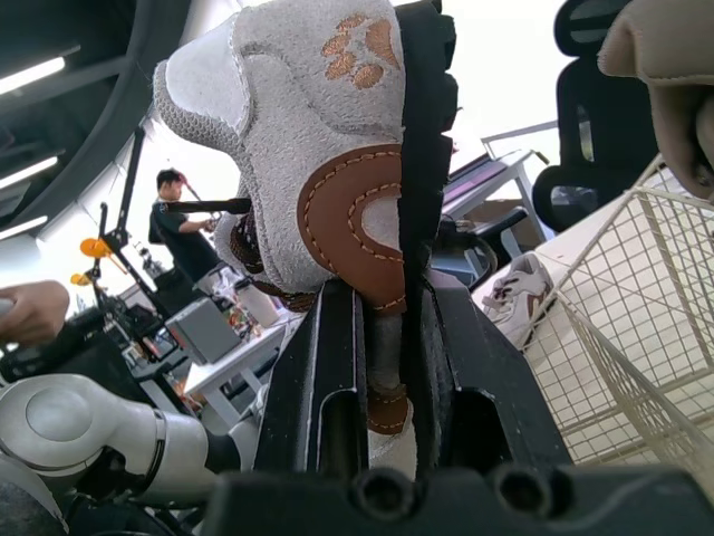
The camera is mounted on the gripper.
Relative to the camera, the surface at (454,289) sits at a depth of 7.9 centimetres.
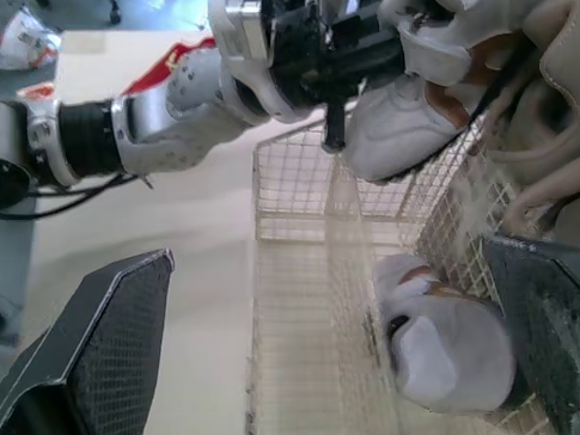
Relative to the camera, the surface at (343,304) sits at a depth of 40.3 centimetres.
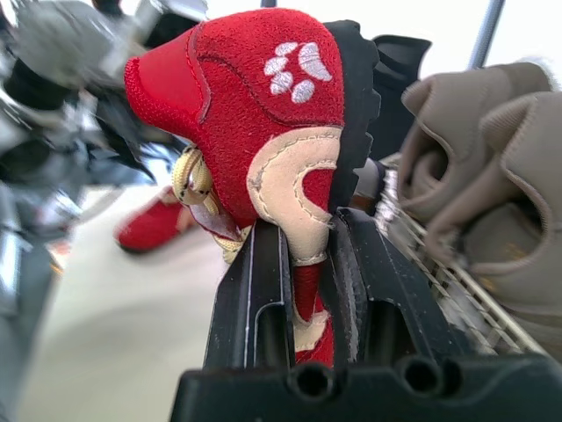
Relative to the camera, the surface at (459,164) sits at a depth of 19.4 centimetres.
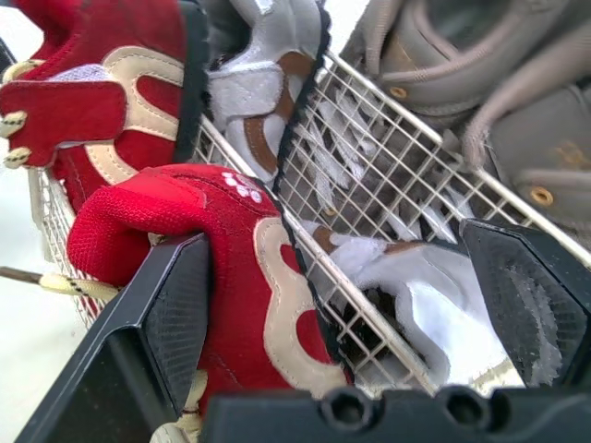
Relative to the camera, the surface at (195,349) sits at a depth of 8.4 centimetres.
